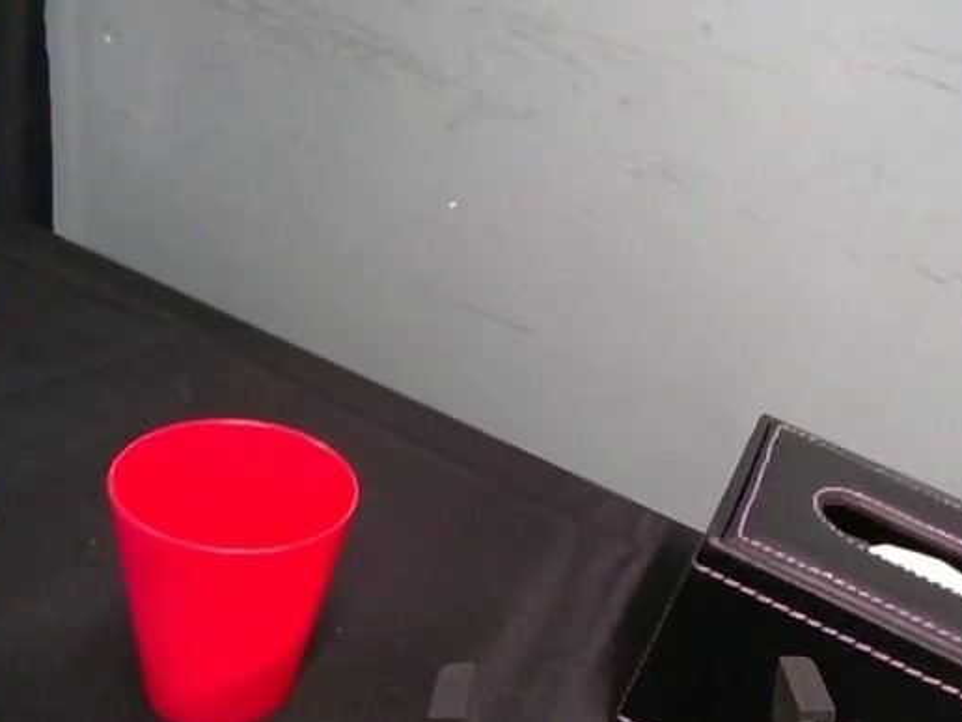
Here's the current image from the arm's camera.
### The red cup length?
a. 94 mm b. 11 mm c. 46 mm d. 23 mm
a

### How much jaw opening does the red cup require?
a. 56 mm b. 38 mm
a

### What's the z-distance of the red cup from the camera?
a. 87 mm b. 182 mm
b

